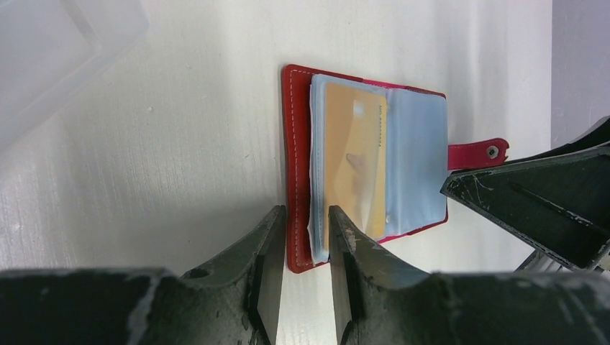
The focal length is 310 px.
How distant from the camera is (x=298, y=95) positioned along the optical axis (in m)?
0.150

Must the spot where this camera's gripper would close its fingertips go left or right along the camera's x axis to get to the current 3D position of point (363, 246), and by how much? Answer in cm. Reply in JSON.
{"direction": "right", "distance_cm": 1.8}

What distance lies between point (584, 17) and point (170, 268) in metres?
0.674

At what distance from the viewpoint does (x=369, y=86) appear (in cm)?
17.7

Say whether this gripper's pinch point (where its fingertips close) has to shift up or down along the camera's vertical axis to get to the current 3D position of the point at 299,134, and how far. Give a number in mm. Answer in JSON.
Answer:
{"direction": "up", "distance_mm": 38}

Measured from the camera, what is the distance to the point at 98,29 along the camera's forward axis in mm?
100

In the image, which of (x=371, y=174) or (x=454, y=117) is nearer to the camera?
(x=371, y=174)

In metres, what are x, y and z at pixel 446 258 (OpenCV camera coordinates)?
(0.117, 0.073, 0.266)

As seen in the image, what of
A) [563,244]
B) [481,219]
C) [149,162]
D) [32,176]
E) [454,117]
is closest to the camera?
[32,176]

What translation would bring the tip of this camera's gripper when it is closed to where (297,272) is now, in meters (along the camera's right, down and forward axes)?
(-0.004, 0.031, 0.006)

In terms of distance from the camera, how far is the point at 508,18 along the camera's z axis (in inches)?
13.37

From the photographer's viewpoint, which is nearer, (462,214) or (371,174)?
(371,174)

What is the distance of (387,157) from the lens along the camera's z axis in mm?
191

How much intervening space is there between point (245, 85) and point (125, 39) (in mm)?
47

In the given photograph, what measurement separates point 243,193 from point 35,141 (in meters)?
0.072

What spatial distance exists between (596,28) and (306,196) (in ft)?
1.975

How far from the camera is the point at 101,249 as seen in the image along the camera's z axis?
0.338ft

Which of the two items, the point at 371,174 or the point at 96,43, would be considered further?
the point at 371,174

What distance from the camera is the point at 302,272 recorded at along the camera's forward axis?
158 millimetres

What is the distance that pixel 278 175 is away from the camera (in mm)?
149

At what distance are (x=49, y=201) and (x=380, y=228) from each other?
15.7 cm

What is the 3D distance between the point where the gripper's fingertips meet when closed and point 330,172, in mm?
25

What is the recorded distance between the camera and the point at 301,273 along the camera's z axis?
16.1 centimetres

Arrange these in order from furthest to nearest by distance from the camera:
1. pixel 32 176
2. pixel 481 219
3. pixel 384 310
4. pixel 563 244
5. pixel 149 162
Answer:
pixel 481 219, pixel 563 244, pixel 149 162, pixel 32 176, pixel 384 310

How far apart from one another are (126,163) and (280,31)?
0.090 m

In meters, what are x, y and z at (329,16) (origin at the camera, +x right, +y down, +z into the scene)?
(0.011, -0.084, 0.166)

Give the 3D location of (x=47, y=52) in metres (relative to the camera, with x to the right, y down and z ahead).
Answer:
(-0.079, -0.036, 0.092)
